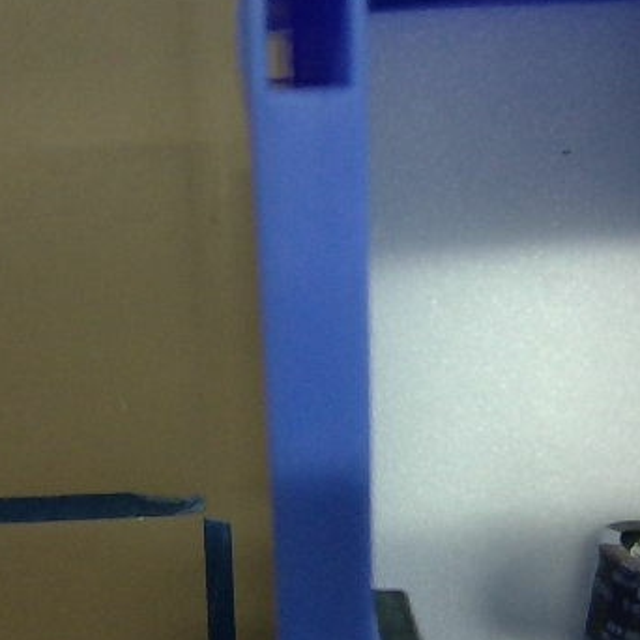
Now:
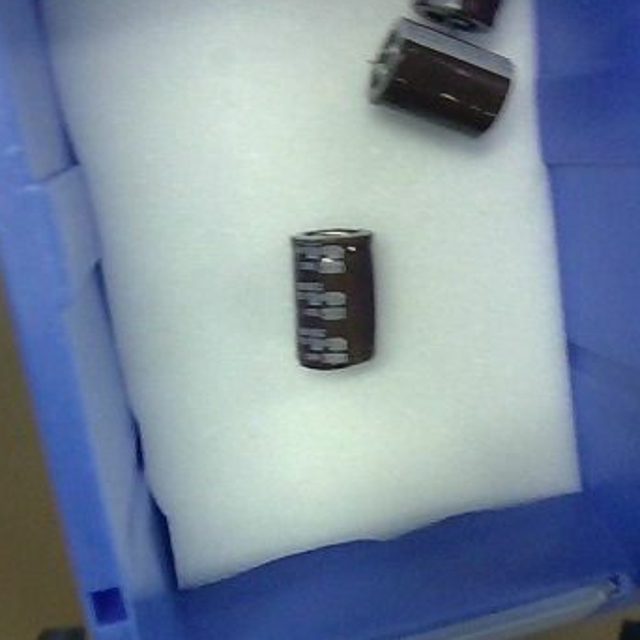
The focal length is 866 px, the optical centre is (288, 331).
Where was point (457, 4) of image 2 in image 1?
out of view
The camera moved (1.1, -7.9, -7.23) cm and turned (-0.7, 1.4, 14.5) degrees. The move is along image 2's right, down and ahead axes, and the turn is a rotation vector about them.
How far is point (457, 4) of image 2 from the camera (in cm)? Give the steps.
Match in image 1: out of view, so can't triangulate
Depth ≈ 28.3 cm
